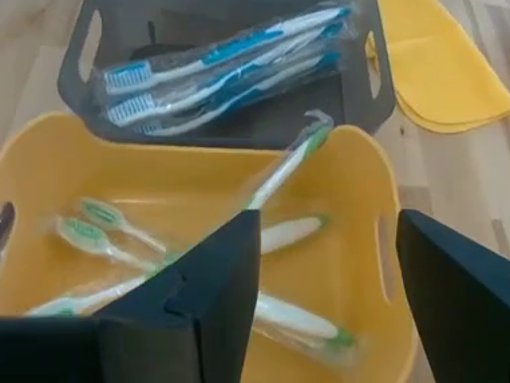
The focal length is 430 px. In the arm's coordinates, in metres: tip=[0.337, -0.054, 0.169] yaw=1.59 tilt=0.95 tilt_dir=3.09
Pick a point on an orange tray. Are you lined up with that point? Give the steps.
Orange tray: pixel (26, 190)
Going straight down, the gripper lands at: (289, 340)
Error right in the picture ≈ -0.147 m
Error up in the picture ≈ 0.064 m
Picture right, in the arm's axes = (cos(yaw), sin(yaw)) = (cos(1.59), sin(1.59)) = (-0.019, 1.000)
Picture up, in the arm's axes = (-sin(yaw), cos(yaw)) = (-1.000, -0.019)
Move = error right * picture right + error up * picture up = -0.147 * (-0.019, 1.000) + 0.064 * (-1.000, -0.019) = (-0.061, -0.148) m
New position = tip + move = (0.337, -0.054) + (-0.061, -0.148) = (0.276, -0.202) m
Length of the move = sqrt((-0.061)^2 + (-0.148)^2) = 0.160 m
Lined up (within 0.02 m)? 0.160 >= 0.02, so no
